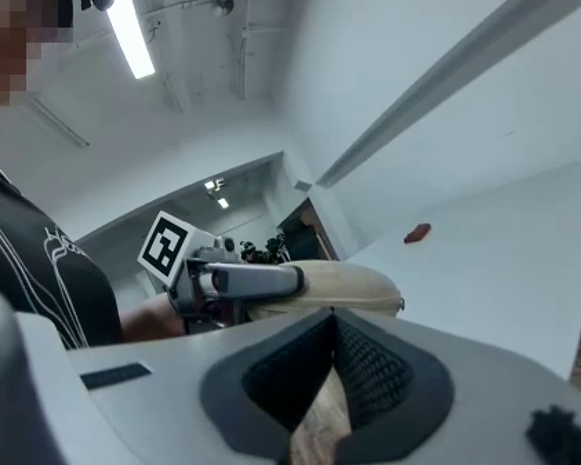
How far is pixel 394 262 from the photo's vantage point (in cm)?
71.3

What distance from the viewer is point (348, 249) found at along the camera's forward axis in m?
2.72

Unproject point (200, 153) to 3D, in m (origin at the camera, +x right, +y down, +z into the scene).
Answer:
(-1.152, -0.946, 2.479)

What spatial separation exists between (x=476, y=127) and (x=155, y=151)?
319.7 centimetres

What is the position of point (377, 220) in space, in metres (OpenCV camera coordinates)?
(0.894, -0.116, 2.025)

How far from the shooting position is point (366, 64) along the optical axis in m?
1.00

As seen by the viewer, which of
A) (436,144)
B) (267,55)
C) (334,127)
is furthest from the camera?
(267,55)

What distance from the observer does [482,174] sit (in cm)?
80.7

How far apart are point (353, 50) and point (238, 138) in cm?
186.6

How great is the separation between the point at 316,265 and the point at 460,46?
1.16m

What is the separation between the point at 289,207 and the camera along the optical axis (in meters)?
4.46

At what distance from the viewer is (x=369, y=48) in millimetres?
919

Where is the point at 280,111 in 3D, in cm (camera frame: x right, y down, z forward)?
(-18.2, -161.8, 254.6)

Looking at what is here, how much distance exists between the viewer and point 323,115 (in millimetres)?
1725

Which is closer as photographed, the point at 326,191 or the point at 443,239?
the point at 443,239

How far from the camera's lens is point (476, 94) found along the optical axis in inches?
24.58

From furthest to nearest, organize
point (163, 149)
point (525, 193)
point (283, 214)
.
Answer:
point (283, 214)
point (163, 149)
point (525, 193)

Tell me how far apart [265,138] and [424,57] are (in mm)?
2200

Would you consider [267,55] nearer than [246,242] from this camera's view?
Yes

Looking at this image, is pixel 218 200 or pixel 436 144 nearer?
pixel 436 144

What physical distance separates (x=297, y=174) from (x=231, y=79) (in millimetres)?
1553

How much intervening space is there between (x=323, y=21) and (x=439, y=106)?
1.11 metres

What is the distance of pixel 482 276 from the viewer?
0.34 m
